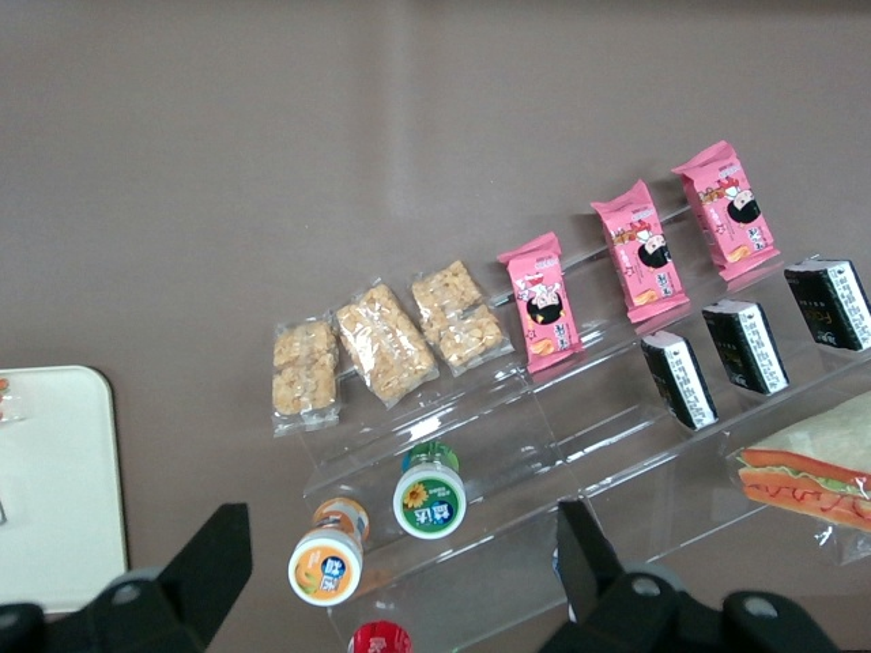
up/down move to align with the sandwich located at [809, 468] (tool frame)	Down 2.8 inches.
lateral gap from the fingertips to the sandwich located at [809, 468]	Right 10.4 inches.
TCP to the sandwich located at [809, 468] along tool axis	7.9 inches.
